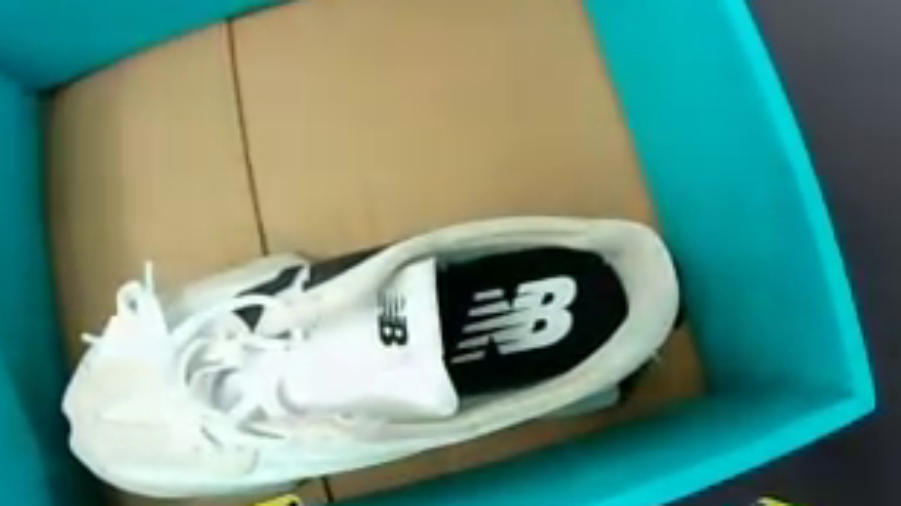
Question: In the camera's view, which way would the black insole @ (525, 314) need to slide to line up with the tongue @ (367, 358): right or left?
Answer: Left

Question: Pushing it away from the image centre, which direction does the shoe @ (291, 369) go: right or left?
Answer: Left

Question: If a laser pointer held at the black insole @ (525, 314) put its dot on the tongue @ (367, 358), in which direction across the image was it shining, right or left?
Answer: Left

